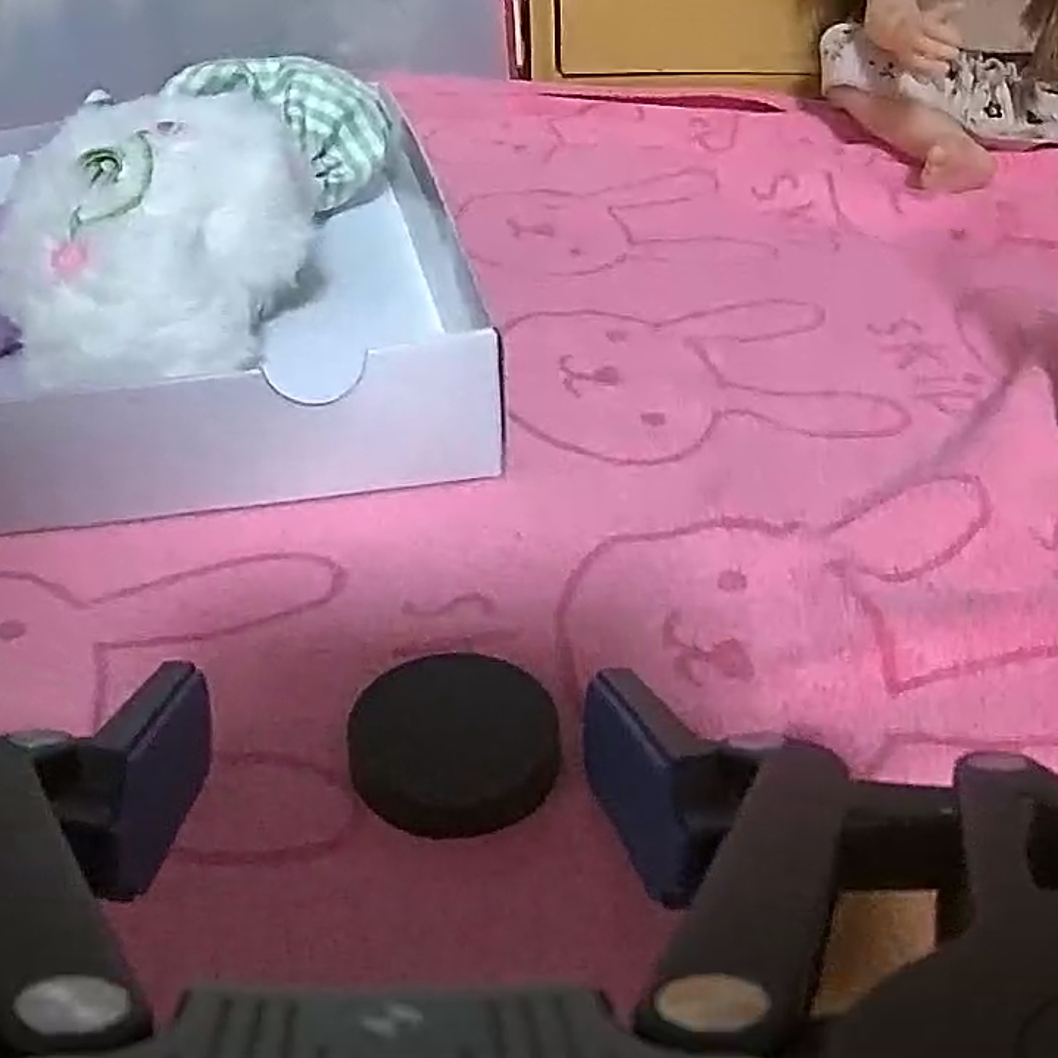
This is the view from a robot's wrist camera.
Horizontal centring requires the white plush at (168, 283) to move toward the right.
The black disc at (453, 740) sits, compared with the white plush at (168, 283), to the right in the photo.
the depth move for the white plush at (168, 283) to reach the black disc at (453, 740), relative to the camera, is closer
Toward the white plush at (168, 283), the black disc at (453, 740) must move in the image in this vertical direction: up.
